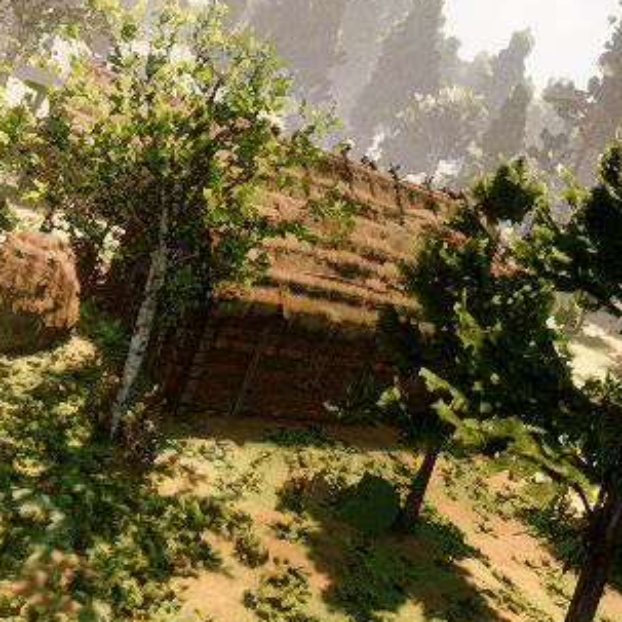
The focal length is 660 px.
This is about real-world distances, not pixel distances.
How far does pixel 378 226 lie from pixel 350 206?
1188mm

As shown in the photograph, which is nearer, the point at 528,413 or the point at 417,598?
the point at 528,413

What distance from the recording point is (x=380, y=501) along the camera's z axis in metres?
16.1

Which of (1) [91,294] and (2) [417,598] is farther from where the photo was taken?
(1) [91,294]

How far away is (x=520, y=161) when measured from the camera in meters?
14.0

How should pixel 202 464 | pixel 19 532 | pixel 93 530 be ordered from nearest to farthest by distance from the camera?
1. pixel 19 532
2. pixel 93 530
3. pixel 202 464

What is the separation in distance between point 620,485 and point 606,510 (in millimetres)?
837

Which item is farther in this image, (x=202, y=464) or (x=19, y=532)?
(x=202, y=464)

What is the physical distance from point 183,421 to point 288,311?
12.9 feet

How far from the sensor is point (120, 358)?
2016 centimetres

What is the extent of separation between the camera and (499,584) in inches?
593

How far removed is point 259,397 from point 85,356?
517 cm

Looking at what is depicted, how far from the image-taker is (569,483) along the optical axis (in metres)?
10.5

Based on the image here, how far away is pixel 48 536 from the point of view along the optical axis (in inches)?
501

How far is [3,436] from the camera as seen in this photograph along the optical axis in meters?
15.0

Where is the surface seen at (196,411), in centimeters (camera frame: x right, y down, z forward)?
(-309, 261, 1881)

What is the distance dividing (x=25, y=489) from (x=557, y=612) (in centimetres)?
1187

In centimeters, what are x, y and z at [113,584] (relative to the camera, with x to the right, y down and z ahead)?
(-328, 449, 1209)

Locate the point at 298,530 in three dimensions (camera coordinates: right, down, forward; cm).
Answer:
(-20, 461, 1505)

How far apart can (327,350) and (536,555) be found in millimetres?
7834

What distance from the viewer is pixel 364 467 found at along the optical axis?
752 inches

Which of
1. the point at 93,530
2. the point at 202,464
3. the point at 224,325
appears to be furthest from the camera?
the point at 224,325

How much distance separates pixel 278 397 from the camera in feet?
65.2
